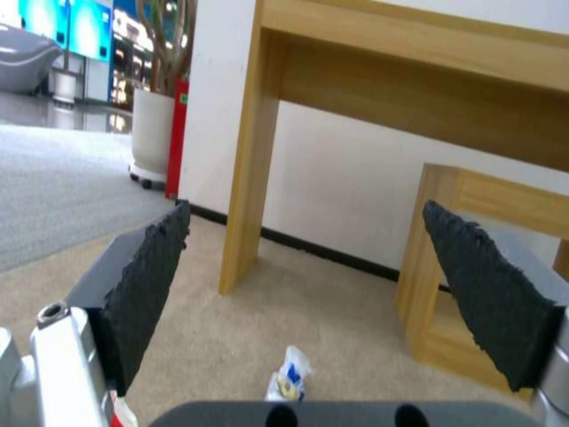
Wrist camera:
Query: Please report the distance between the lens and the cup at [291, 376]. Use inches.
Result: 24.8
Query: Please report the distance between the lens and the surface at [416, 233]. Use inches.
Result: 43.2
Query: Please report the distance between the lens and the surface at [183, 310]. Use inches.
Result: 34.0
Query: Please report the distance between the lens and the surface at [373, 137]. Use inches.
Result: 57.4
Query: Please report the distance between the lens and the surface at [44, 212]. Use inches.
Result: 48.5
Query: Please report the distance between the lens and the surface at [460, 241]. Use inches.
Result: 3.9
